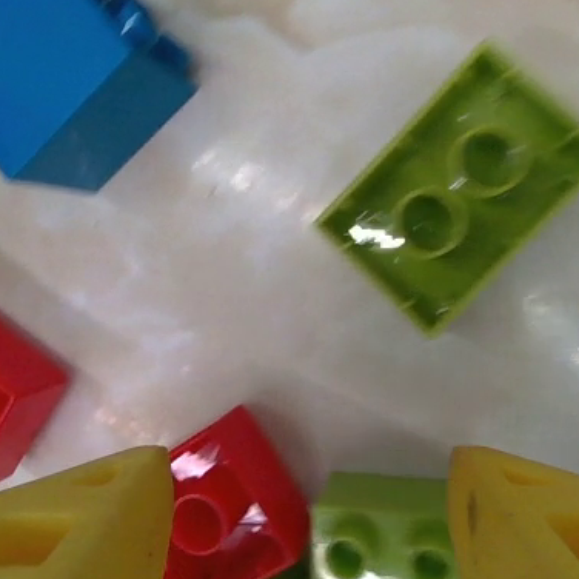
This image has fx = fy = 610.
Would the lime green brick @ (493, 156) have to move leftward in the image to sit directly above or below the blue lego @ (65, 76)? yes
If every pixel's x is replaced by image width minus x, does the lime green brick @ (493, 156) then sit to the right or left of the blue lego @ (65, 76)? left
